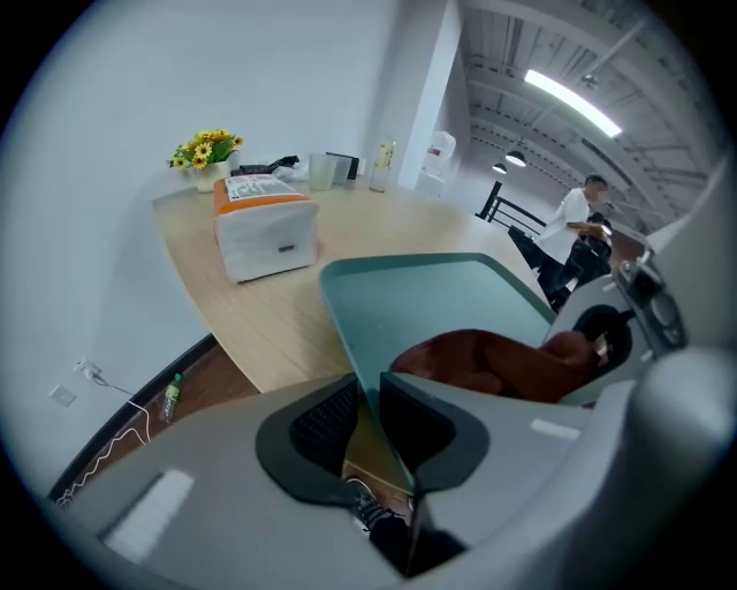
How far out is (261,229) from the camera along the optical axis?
0.129 m

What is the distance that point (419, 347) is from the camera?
0.139 meters

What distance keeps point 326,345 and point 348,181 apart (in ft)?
2.342

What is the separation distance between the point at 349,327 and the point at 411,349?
5.5 cm

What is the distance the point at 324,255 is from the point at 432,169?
6.660ft

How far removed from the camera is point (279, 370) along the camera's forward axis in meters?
0.105

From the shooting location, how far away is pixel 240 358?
4.01 inches

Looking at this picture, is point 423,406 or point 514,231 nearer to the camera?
point 423,406

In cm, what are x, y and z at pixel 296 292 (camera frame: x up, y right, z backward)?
(-0.1, -6.8, -15.9)

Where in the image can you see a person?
[582,224]

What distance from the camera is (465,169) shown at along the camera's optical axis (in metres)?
3.678

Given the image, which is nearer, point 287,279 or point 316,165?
point 287,279

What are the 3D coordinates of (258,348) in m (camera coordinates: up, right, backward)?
(-0.042, -0.080, -0.111)

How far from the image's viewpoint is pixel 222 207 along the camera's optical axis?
103 mm

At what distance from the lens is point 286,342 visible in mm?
121

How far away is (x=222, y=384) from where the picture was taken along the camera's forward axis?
679 millimetres

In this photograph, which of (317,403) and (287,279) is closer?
(317,403)

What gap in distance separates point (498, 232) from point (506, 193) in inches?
192.05
